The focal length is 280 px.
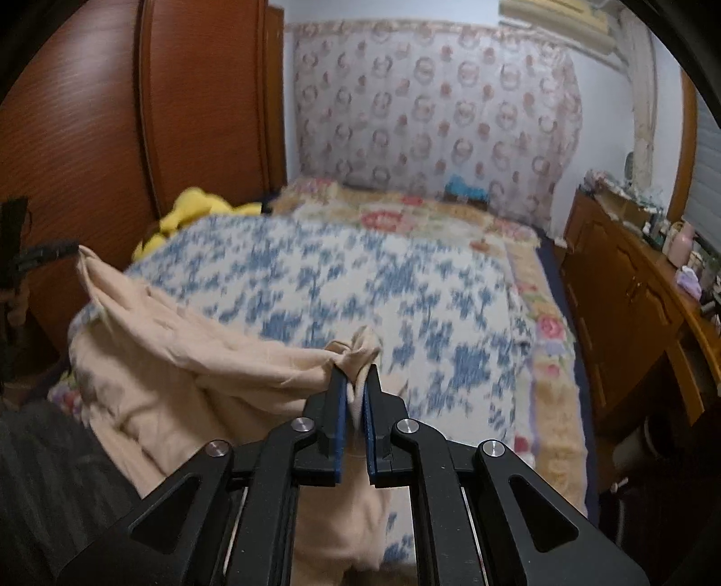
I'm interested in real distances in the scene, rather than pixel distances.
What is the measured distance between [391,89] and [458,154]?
28.05 inches

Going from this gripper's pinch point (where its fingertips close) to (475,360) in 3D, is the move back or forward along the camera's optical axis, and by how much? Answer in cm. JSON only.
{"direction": "forward", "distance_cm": 15.9}

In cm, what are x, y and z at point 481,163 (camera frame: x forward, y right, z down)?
(172.6, 95.1, -100.5)

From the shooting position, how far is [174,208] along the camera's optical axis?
2.485 ft

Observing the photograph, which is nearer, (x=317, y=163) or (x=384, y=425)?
(x=384, y=425)

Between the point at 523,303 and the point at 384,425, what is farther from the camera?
the point at 523,303

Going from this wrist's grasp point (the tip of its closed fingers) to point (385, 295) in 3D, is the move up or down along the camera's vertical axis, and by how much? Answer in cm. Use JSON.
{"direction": "up", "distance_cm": 4.2}

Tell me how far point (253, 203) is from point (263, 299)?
112.3 centimetres

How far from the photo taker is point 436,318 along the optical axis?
34.1cm

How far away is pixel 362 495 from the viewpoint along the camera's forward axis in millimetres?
160

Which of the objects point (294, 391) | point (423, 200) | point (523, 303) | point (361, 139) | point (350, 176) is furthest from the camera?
point (350, 176)

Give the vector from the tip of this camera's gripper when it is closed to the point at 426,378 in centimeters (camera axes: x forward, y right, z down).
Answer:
(14.3, 7.6, 4.5)

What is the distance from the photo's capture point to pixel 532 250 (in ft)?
3.591

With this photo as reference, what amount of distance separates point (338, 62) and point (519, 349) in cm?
228.9

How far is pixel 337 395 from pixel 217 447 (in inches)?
1.80

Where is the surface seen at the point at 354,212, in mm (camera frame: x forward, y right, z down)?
(1309, 11, -421)

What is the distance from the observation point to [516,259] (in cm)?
102.1

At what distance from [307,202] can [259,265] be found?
1.046 metres

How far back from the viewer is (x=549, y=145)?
1.383 metres

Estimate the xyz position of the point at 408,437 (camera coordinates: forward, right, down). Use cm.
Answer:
(7.1, 1.6, 3.9)

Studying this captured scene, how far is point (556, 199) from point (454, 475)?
7.627ft

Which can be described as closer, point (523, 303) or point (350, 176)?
point (523, 303)

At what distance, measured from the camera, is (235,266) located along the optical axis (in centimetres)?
43.0

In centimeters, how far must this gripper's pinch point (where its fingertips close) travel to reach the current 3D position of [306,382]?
2.5

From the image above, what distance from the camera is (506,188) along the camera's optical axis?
5.658 feet

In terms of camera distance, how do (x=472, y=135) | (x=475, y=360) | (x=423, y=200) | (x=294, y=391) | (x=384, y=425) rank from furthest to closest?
(x=472, y=135)
(x=423, y=200)
(x=475, y=360)
(x=294, y=391)
(x=384, y=425)

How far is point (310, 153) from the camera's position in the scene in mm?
2183
